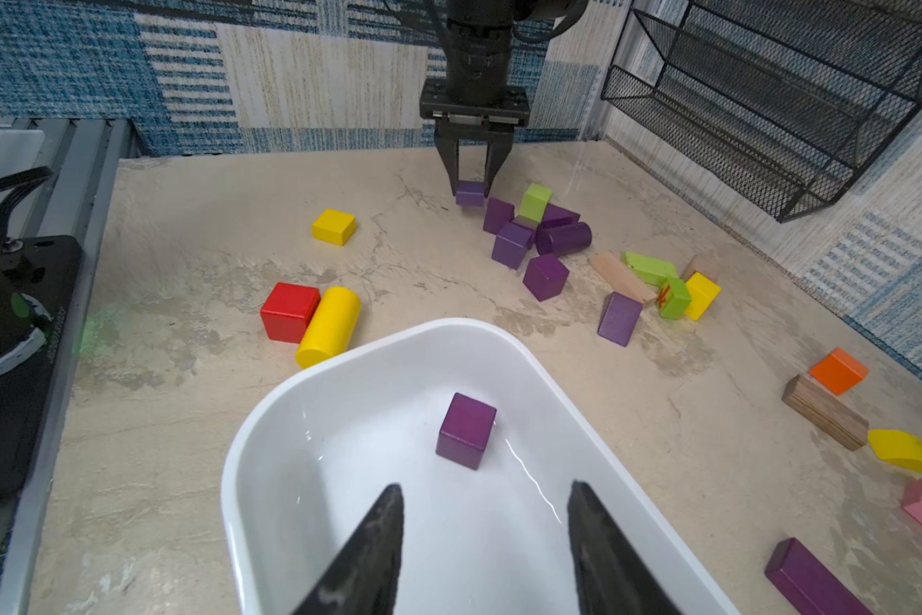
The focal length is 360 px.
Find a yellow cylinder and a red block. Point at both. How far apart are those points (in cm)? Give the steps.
Yellow cylinder: at (330, 329), depth ≈ 25.4 cm
Red block: at (290, 307), depth ≈ 25.8 cm
Gap across the image ≈ 3.3 cm
Depth gap = 25.8 − 25.4 = 0.4 cm
Straight-line distance = √(gap across the image² + depth gap²) = √(3.3² + 0.4²) = 3.3 cm
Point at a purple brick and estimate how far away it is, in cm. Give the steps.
Pixel: (466, 425)
Opposite edges: (443, 422), (487, 440)
Apparent size = √((487 − 443)² + (440 − 422)²) = 48 px
Real size ≈ 2.9 cm
Depth = focal length × real size / apparent size = 360 × 2.9 / 48 = 21.8 cm
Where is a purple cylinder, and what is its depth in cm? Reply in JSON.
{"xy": [567, 239], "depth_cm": 39.6}
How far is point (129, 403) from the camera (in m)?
0.224
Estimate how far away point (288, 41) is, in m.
0.445
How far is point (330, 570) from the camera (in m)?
0.067
